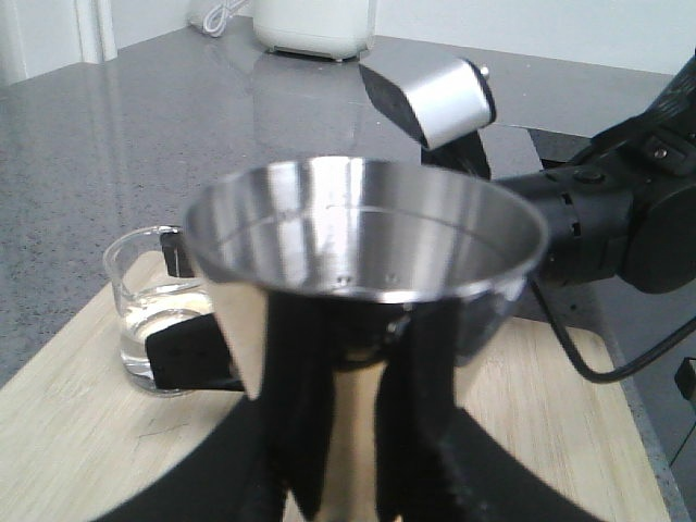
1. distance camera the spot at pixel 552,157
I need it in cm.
approximately 74.0cm
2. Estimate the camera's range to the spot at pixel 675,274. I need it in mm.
approximately 251mm
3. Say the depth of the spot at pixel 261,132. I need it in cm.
approximately 59.7cm
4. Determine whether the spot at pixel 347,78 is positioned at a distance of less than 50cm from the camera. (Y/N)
N
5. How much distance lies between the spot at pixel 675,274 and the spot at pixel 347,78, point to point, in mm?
approximately 677mm
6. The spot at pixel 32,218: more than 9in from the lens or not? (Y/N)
Y
